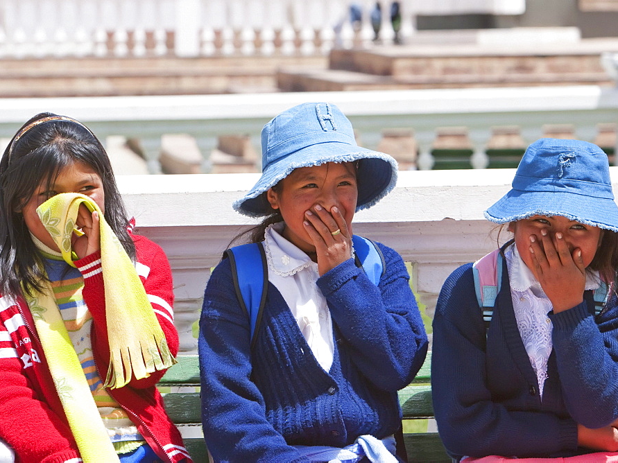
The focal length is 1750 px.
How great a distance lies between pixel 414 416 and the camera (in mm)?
6221

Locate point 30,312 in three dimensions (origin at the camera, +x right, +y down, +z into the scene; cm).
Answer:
(-86, 25, 537)

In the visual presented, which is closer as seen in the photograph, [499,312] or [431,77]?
[499,312]

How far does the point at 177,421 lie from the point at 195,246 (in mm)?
663

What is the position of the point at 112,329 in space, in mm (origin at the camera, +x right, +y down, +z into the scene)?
(-589, 294, 5239)

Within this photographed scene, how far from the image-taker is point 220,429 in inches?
198

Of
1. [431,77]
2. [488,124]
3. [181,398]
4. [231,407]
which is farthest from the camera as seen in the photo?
[431,77]

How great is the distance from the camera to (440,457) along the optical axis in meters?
6.17

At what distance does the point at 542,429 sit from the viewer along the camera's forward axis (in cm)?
516

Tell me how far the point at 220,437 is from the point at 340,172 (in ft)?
2.97

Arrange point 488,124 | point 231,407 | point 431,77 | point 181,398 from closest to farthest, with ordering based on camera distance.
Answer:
point 231,407 < point 181,398 < point 488,124 < point 431,77

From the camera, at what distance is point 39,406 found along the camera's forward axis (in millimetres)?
5187

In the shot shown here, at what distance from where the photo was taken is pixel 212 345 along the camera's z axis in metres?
5.24

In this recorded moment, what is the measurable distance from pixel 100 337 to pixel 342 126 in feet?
3.33

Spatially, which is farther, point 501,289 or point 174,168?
point 174,168

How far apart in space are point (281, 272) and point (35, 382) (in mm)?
822

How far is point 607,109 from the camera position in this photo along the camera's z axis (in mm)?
12316

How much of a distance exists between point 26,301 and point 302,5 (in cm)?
2304

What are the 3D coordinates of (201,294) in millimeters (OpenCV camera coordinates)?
(-402, 237, 6553)

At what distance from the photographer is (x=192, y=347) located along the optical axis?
685cm

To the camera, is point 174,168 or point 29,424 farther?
point 174,168

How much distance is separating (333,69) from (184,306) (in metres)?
16.7

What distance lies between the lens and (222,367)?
16.9 ft
